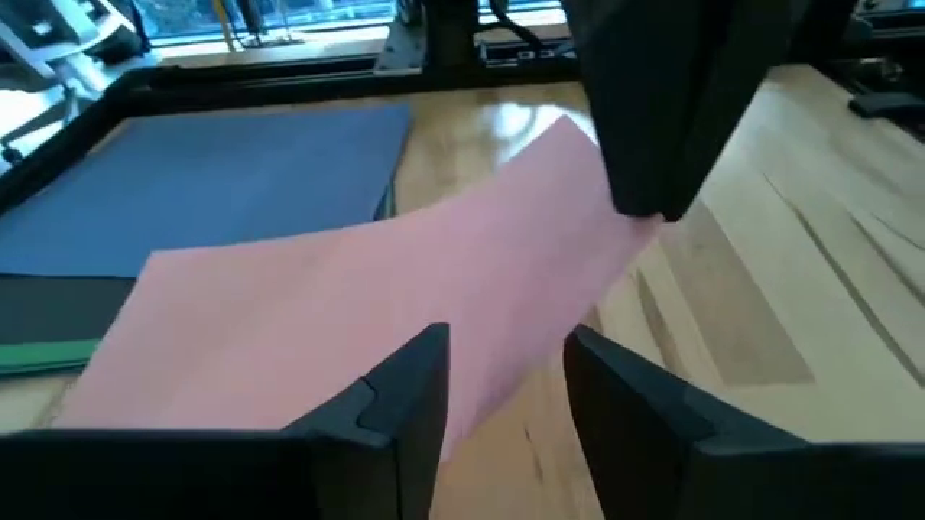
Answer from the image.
### Must the jaws be moved left so they line up with the blue sheet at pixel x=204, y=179? Write 1 for yes and 0 for no.
1

### remaining fingertip advance to the blue sheet? (Unit: millimeters) Roughly is fine. Write numbers in words.
three hundred millimetres

